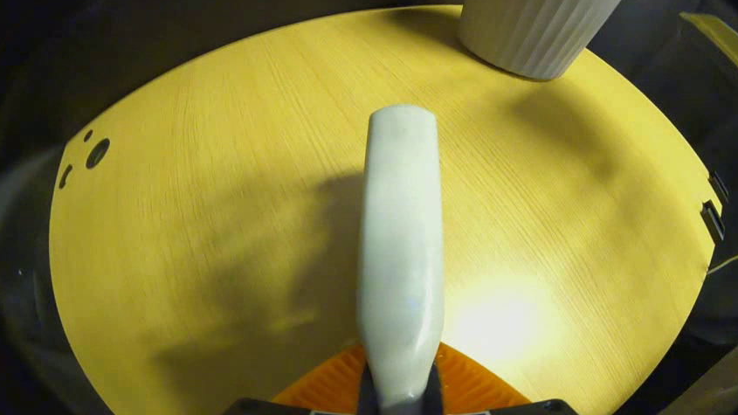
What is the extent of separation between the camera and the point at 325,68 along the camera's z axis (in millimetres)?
257

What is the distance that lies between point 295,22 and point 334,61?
0.492 feet

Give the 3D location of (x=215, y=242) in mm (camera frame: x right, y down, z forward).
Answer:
(-109, 26, 175)

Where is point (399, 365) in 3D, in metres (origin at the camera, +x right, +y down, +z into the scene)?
(0.010, 0.066, 0.088)

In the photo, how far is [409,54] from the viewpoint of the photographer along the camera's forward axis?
0.897 feet

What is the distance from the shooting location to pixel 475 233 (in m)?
0.18

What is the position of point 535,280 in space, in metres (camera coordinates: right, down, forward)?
(0.117, 0.059, 0.166)

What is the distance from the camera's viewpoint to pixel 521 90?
25.5cm

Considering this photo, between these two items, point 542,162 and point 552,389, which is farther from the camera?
point 542,162

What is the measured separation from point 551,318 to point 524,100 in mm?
246

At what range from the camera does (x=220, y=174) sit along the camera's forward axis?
19.8cm

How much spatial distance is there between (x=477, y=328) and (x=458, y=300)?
0.03 metres

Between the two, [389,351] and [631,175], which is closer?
[389,351]

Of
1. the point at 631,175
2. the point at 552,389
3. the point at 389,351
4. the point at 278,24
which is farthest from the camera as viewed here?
the point at 278,24

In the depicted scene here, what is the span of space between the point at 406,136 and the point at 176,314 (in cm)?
19.9

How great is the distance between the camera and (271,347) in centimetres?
14.7

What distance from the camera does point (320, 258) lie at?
17.3cm

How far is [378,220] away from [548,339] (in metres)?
0.16

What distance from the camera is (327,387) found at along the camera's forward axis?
0.09 m

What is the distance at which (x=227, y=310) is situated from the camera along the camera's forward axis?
0.16 m

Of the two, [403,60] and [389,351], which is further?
[403,60]

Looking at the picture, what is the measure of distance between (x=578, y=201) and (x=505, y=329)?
0.14 metres

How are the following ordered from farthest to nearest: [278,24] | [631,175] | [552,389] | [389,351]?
[278,24] → [631,175] → [552,389] → [389,351]
